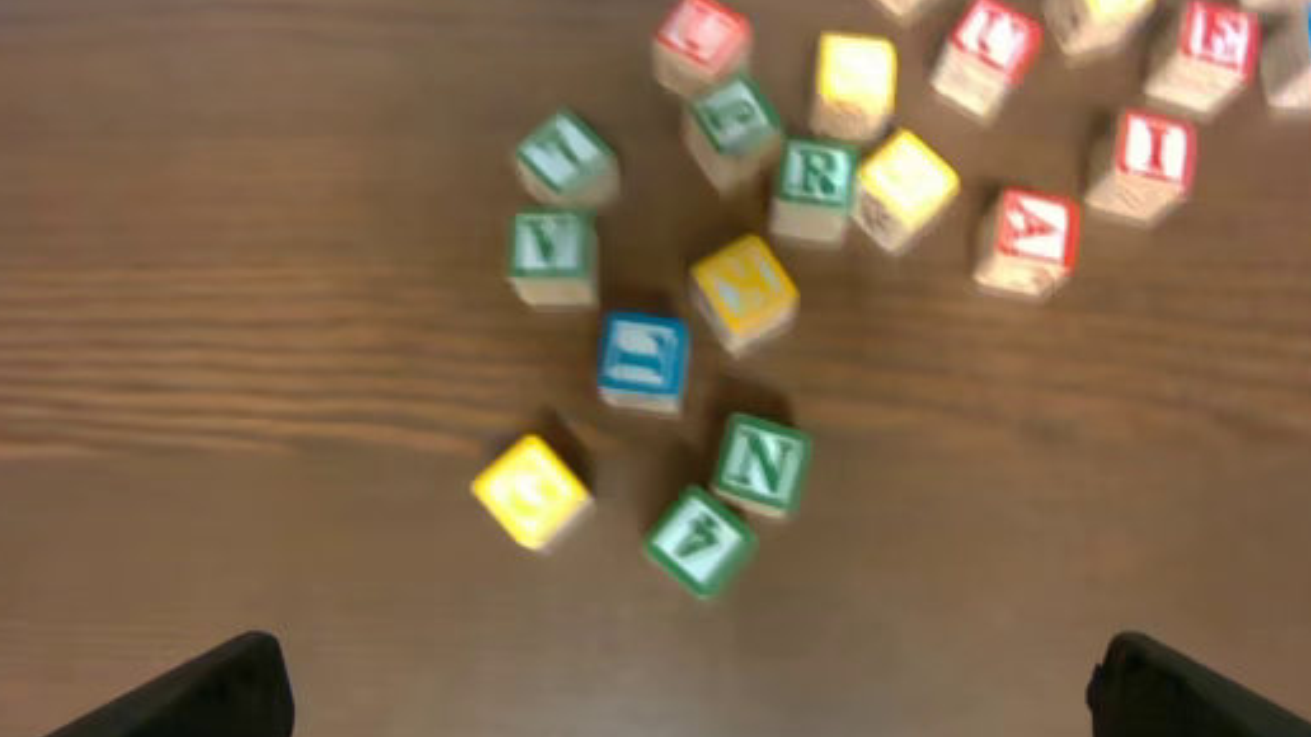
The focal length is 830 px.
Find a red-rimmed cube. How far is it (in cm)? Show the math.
Pixel: (992, 49)
Edge pixels: (951, 33), (1021, 79)
Span in the image = sqrt((1021 - 951)^2 + (79 - 33)^2) = 84 px
Actual span ≈ 3.5 cm
Depth = focal length * actual span / span in the image = 830 * 3.5 / 84 = 34.6 cm
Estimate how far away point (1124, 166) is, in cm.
32.9
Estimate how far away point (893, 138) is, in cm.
36.5
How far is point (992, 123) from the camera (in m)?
0.367
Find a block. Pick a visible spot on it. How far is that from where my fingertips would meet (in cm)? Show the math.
Where the fingertips would meet: at (676, 681), depth ≈ 9.5 cm
Block: at (529, 489), depth ≈ 29.9 cm
Forward = object depth - fingertip depth = 29.9 - 9.5 = 20.4 cm
Right of the fingertips ≈ -5.5 cm
Down from the fingertips ≈ 0.2 cm
Total distance = sqrt(forward^2 + right^2 + down^2) = sqrt(20.4^2 + (-5.5)^2 + 0.2^2) = 21.1 cm
